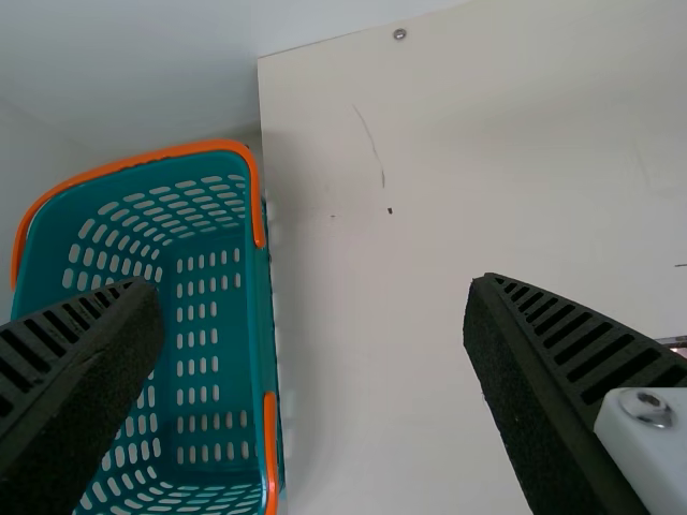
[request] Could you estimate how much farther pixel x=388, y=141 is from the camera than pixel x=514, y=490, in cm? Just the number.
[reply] 10.9
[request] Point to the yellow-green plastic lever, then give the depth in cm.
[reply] yellow-green plastic lever not visible
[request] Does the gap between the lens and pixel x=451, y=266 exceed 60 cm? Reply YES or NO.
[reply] NO
